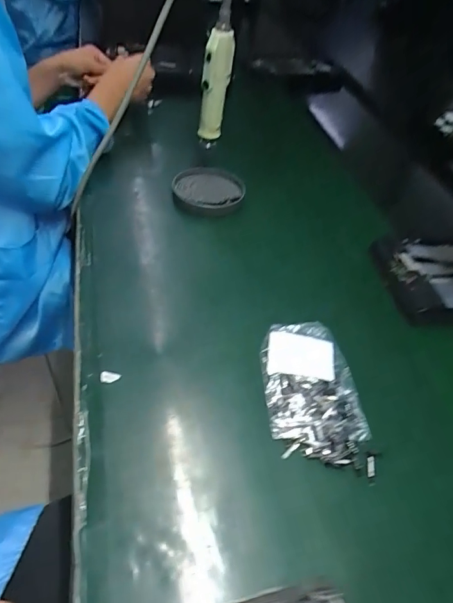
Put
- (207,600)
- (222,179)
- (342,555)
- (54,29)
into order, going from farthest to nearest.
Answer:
(54,29), (222,179), (342,555), (207,600)

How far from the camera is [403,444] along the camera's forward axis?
419 mm

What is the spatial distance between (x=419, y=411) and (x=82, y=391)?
1.165 ft

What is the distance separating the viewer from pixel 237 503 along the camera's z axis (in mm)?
353

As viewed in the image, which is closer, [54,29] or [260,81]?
[260,81]

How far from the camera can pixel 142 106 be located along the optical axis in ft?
3.015

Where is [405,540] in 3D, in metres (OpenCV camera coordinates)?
(0.155, 0.208, 0.360)

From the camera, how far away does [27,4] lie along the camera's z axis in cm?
165.6

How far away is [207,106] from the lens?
63.3 cm

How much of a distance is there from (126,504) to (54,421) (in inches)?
34.32

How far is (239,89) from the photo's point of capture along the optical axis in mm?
1122

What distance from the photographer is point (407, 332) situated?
0.518 meters

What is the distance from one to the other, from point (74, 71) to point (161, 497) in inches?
32.97

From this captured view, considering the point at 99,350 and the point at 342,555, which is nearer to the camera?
the point at 342,555

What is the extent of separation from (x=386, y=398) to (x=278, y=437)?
0.132 m

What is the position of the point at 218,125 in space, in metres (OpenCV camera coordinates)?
(-0.014, -0.276, 0.660)

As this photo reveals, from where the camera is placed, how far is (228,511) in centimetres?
34.7

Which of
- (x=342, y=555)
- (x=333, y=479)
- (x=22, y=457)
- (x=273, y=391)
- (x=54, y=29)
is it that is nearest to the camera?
(x=342, y=555)

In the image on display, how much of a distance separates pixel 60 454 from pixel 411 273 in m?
0.958

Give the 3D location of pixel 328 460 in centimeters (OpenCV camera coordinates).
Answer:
(9.5, 15.0, 38.9)

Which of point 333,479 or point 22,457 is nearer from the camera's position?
point 333,479

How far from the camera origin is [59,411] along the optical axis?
3.627ft

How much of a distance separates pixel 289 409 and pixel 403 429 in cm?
12.2
